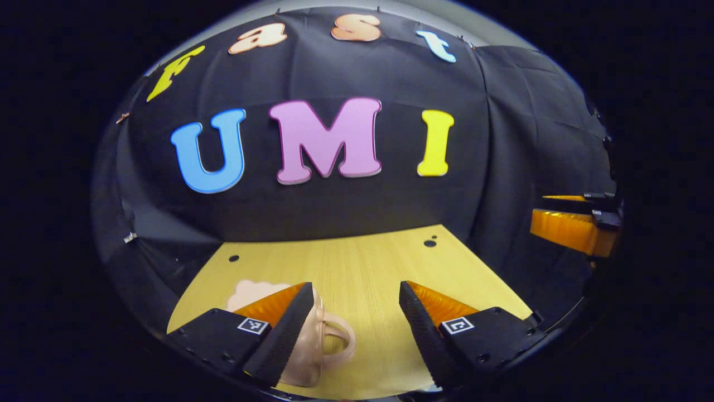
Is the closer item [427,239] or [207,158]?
[207,158]

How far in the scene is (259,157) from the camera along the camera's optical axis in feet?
1.771

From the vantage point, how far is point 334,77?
1.504ft

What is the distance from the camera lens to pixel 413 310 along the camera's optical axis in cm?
10.3

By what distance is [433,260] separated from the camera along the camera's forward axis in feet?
1.923

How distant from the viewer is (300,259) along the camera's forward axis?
0.644 metres

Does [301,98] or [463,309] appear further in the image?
[301,98]

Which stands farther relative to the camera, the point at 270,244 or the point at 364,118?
the point at 270,244

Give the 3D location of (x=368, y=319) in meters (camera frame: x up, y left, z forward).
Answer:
(-0.342, -0.033, 0.375)

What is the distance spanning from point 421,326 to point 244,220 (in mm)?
772

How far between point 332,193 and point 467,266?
1.920 ft

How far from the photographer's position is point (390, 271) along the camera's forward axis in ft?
1.836

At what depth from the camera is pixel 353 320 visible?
1.229 ft

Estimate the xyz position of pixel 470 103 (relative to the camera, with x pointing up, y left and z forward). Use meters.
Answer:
(0.503, -0.503, 0.543)

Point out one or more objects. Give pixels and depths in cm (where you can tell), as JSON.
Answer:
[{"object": "light wooden table", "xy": [357, 268], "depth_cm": 59.0}, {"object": "small pink handled suitcase", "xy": [312, 346]}, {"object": "black cloth wall", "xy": [346, 212], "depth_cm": 70.3}]

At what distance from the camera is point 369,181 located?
0.650 meters
